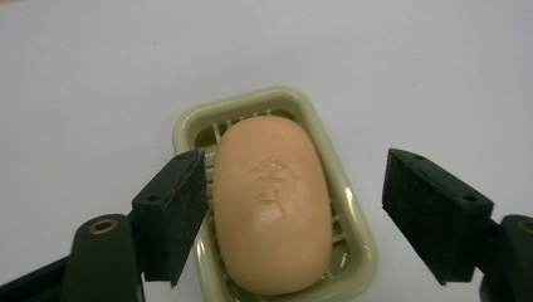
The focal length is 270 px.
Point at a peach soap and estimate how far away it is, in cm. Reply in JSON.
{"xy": [273, 201], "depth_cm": 12.1}
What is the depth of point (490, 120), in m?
0.194
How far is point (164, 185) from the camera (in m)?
0.075
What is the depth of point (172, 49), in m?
0.221
